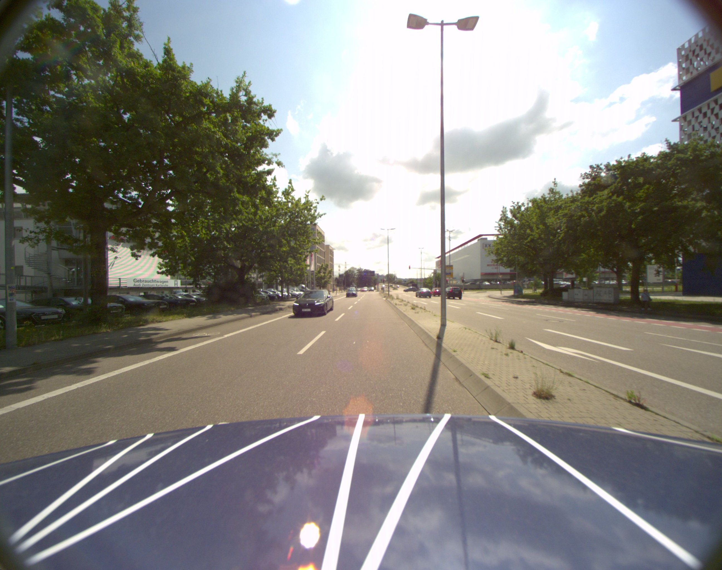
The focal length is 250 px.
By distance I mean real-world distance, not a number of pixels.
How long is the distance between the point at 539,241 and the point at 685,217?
1266 centimetres

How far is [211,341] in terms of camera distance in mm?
8579

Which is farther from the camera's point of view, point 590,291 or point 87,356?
point 590,291

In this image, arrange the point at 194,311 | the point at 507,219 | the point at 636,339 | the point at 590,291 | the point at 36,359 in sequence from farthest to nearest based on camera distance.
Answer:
the point at 507,219 > the point at 590,291 > the point at 194,311 > the point at 636,339 > the point at 36,359

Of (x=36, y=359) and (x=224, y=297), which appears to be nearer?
(x=36, y=359)

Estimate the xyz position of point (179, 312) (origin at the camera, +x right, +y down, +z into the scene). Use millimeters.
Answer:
(-10712, 1431, 14838)

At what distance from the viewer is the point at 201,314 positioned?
14477mm

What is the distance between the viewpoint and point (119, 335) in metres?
8.99

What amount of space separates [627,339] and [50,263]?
42.0 m

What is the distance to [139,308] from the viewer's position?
1513cm

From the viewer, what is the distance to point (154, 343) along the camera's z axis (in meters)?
8.14

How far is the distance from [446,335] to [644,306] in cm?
2198

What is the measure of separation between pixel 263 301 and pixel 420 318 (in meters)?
17.8

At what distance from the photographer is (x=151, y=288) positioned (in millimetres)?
33056

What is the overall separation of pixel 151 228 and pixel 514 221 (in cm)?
3576

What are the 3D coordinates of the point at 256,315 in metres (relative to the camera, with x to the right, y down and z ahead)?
(-6.38, 1.68, 15.31)

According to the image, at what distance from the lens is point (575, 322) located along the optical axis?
12.2m

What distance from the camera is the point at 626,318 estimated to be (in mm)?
14063

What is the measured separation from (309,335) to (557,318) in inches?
515

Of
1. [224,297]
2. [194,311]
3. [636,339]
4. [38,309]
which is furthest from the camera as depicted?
[224,297]

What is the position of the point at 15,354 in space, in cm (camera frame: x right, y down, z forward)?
(-888, 171, 649)

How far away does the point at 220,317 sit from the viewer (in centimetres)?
1382

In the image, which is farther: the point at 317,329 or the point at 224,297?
the point at 224,297
